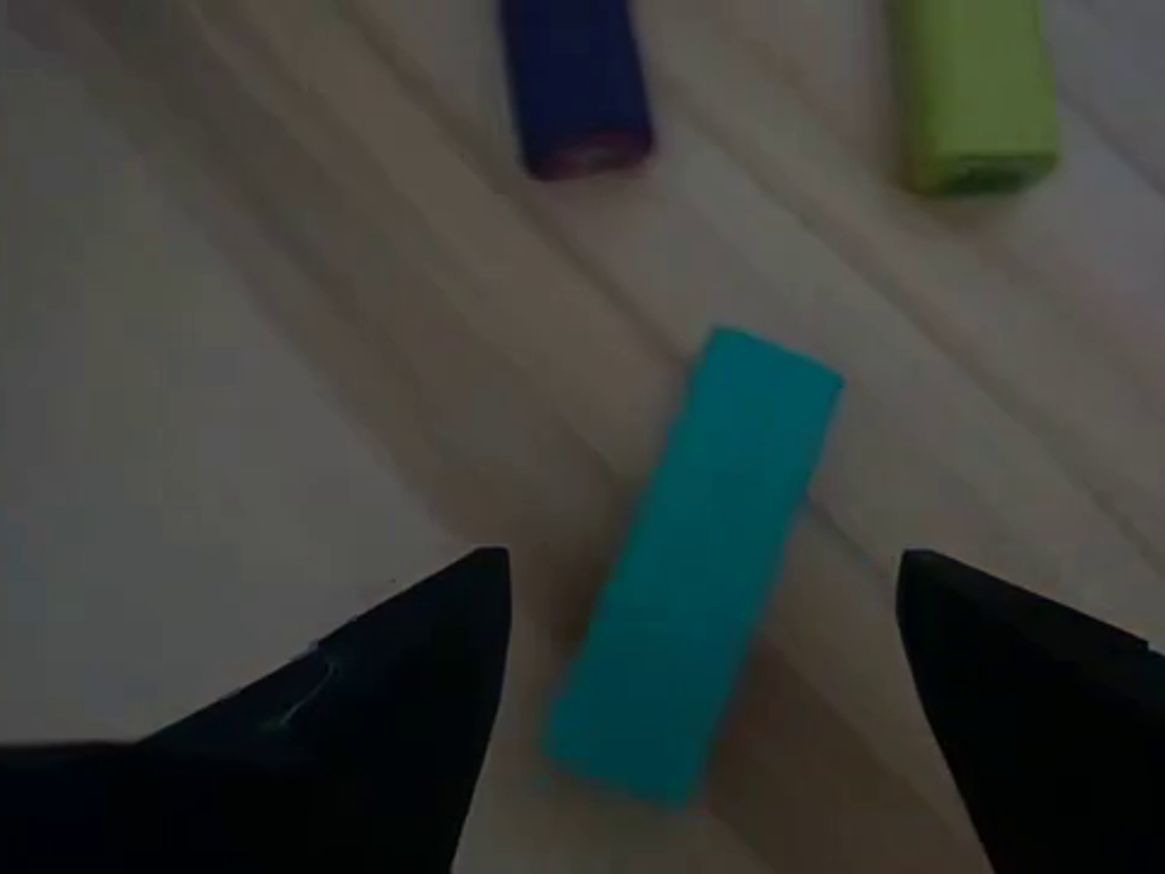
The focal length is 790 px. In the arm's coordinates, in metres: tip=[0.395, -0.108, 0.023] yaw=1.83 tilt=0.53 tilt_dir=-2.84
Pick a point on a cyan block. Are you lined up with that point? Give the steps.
Cyan block: at (700, 559)
Where the gripper would land: (704, 574)
Offset right in the image ≈ 0.000 m
Offset up in the image ≈ 0.002 m
Image right, in the arm's axes = (cos(yaw), sin(yaw)) = (cos(1.83), sin(1.83)) = (-0.256, 0.967)
Image up, in the arm's axes = (-sin(yaw), cos(yaw)) = (-0.967, -0.256)
Move = offset right × image right + offset up × image up = 0.000 × (-0.256, 0.967) + 0.002 × (-0.967, -0.256) = (-0.002, -0.001) m
Target = tip + move = (0.395, -0.108) + (-0.002, -0.001) = (0.393, -0.109) m
Distance to move = √((-0.002)² + (-0.001)²) = 0.002 m
Lined up (within 0.02 m)? 0.002 < 0.02, so yes
